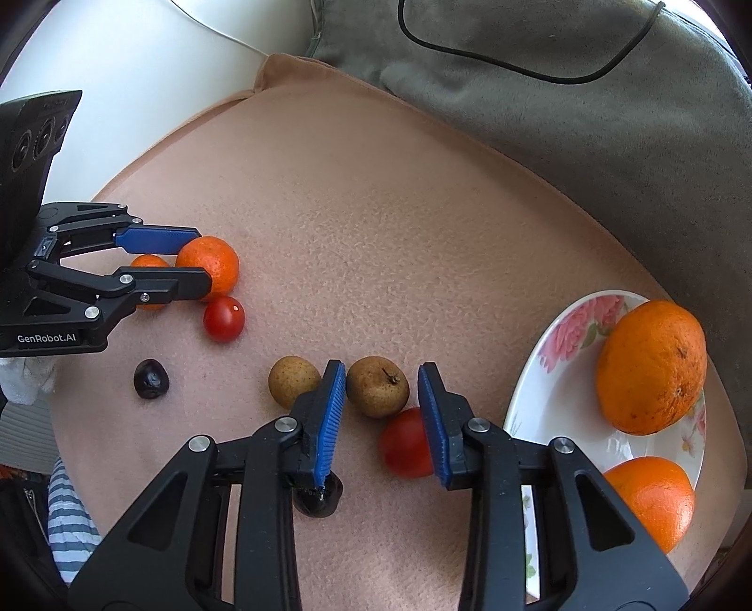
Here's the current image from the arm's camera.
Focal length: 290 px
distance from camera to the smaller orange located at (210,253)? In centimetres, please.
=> 14.3 centimeters
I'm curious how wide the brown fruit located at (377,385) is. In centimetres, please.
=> 2.9 centimeters
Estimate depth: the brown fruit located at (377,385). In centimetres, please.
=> 11.4 centimeters
